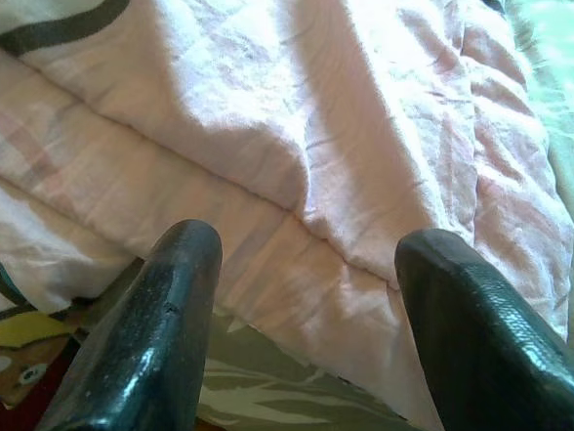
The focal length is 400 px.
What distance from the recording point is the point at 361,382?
165 millimetres

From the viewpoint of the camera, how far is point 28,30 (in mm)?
167

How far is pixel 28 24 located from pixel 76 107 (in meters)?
0.040

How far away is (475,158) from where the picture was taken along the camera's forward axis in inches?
7.41

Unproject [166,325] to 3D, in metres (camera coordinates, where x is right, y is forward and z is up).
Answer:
(-0.018, 0.059, -0.017)

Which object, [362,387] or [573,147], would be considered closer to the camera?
[362,387]

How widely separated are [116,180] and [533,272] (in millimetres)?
183

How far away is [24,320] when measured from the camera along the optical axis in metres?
0.170

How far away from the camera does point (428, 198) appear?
0.167 m

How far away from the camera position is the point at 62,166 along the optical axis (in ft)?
0.552

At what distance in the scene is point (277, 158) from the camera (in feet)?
0.553

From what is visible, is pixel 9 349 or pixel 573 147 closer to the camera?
pixel 9 349

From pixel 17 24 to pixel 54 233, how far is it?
9.1 cm

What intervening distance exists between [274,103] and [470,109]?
0.102m

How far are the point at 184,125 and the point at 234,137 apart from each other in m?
0.021

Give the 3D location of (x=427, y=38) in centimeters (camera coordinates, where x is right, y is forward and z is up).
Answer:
(8.0, 22.5, 10.1)

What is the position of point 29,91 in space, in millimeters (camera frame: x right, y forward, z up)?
(-113, 168, 54)

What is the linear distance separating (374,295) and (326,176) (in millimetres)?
55

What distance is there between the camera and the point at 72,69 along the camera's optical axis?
0.554 feet

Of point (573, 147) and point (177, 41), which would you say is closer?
point (177, 41)

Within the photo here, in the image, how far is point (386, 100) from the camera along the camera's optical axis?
18.3 centimetres
